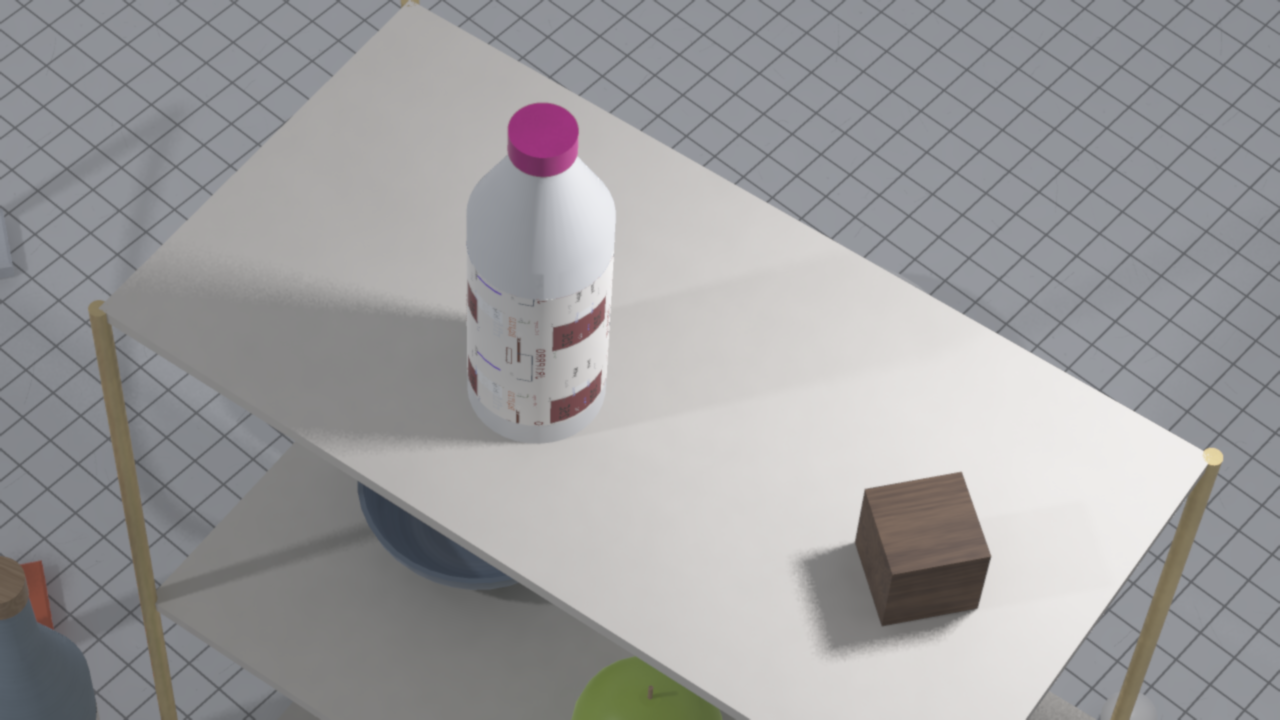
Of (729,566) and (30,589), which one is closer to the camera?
(729,566)

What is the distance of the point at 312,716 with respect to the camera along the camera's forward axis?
195.3cm

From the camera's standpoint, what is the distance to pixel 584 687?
1666mm

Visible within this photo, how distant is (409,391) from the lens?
1445mm

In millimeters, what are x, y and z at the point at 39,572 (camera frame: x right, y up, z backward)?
(-387, -137, -1996)

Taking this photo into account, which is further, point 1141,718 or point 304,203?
point 1141,718

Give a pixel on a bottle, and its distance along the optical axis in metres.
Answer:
(539,283), 1.329 metres

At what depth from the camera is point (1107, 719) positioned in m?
1.956

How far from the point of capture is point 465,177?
1519mm

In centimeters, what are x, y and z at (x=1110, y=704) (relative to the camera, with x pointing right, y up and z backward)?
(29.8, -21.8, -195.7)

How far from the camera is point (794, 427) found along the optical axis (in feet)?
4.734

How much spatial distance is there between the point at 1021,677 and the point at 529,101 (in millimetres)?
393

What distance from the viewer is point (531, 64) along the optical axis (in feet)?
7.475

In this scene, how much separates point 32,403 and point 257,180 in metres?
0.629

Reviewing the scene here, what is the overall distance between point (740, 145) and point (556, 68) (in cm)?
15.1

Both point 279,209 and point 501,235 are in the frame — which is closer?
point 501,235

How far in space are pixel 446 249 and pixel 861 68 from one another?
2.796 ft

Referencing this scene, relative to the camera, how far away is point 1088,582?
140.1 cm
